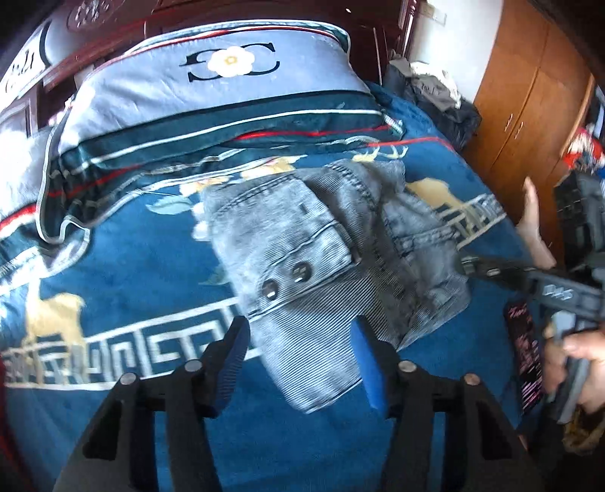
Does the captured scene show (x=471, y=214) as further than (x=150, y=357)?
Yes

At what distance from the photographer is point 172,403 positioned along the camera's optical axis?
2.08 inches

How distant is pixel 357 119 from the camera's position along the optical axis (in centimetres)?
35.5

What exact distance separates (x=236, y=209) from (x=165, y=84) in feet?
1.028

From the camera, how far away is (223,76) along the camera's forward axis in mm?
288

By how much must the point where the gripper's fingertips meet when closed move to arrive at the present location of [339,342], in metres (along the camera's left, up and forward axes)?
(-0.024, -0.013, -0.001)

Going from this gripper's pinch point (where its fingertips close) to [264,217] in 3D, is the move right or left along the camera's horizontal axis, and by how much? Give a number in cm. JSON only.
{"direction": "left", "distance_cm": 2.6}

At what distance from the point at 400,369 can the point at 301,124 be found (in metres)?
0.376

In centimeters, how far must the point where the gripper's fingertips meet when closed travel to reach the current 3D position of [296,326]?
0.9

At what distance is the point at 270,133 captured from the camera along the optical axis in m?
0.332

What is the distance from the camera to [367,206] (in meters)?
0.175

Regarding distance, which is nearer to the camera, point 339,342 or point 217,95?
point 339,342

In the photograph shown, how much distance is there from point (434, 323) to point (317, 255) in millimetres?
138

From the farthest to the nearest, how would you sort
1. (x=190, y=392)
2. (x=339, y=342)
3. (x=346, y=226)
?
(x=346, y=226) > (x=339, y=342) > (x=190, y=392)

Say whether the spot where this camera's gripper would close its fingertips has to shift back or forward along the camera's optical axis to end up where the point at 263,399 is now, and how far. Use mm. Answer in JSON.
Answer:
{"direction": "forward", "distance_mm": 32}

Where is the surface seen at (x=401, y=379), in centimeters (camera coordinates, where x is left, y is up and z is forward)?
(-3.5, -4.0, 6.6)

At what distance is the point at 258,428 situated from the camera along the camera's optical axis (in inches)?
5.83

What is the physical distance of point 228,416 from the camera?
0.151 metres

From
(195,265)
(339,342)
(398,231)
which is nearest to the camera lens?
(339,342)

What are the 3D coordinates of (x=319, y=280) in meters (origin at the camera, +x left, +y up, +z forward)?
(-0.013, -0.012, 0.140)

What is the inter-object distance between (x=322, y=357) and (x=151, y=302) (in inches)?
6.98

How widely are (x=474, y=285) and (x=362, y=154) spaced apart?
0.862ft

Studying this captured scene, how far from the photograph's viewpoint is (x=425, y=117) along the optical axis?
47.5cm

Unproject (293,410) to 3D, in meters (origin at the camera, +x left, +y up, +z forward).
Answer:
(0.005, -0.121, 0.159)

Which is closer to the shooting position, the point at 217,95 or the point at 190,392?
the point at 190,392

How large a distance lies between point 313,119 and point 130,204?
0.314 meters

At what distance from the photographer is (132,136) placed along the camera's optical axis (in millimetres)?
255
